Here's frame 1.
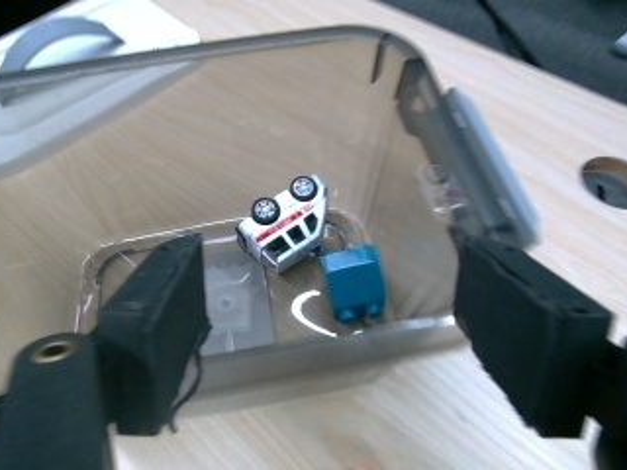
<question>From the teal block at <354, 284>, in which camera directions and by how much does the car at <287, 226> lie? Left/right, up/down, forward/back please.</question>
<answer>39 millimetres to the left, 34 millimetres up, 7 millimetres forward</answer>
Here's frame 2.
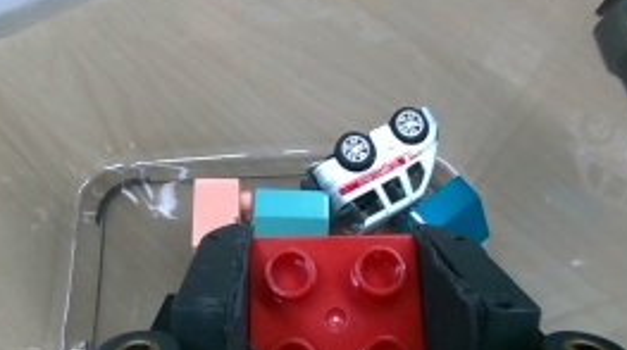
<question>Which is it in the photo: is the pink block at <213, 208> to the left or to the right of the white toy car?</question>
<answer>left</answer>
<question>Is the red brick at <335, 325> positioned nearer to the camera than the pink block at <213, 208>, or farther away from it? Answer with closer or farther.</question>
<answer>closer</answer>
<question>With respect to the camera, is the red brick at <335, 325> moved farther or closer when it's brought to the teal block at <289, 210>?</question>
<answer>farther</answer>
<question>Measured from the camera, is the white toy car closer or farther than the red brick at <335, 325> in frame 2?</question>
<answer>farther</answer>
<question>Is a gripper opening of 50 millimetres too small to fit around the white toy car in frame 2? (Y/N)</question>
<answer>N</answer>
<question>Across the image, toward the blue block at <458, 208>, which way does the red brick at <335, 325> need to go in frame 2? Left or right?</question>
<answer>right</answer>
